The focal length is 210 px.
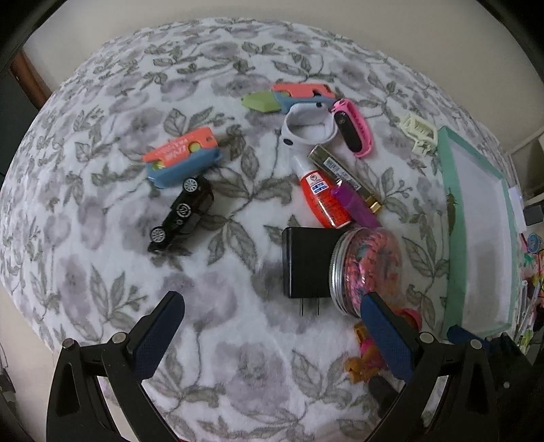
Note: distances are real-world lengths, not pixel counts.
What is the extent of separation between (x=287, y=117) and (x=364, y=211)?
0.372 feet

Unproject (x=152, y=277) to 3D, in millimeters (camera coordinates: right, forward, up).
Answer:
(-103, 158, -38)

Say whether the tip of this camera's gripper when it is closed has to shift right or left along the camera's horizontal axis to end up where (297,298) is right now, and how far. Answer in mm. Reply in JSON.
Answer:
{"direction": "right", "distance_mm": 19}

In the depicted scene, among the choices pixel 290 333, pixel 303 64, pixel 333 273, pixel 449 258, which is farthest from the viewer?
pixel 303 64

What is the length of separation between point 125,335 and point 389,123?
0.33 m

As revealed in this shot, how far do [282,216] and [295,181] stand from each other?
0.04 metres

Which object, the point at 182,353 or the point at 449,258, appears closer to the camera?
the point at 182,353

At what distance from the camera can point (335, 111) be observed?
0.17 m

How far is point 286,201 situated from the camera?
18.3cm

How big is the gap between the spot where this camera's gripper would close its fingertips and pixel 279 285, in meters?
0.04

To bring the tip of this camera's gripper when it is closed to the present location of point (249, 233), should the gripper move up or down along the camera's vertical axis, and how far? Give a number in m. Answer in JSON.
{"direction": "up", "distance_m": 0.035}

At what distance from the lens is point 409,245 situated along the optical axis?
0.18 metres

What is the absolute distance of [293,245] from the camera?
0.15 meters

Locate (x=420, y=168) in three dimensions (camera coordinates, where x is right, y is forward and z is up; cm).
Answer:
(19.1, 20.8, 8.4)

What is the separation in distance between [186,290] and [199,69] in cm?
29.0

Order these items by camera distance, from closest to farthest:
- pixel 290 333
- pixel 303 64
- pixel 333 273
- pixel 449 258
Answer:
pixel 333 273
pixel 290 333
pixel 449 258
pixel 303 64

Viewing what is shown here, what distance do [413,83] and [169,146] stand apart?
1.478ft

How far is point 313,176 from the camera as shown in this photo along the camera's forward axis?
17.0 centimetres

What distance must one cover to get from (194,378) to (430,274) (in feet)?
0.86

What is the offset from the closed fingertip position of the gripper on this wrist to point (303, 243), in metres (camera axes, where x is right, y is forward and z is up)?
(0.023, 0.016, 0.028)

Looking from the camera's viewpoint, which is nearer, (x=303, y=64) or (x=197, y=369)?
(x=197, y=369)

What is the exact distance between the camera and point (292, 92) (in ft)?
0.63

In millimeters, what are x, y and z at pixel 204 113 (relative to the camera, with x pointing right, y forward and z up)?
(-74, 198, 135)

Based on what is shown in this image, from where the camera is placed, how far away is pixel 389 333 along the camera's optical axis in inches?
2.95

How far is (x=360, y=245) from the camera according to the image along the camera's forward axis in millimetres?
131

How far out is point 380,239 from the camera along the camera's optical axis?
0.14 metres
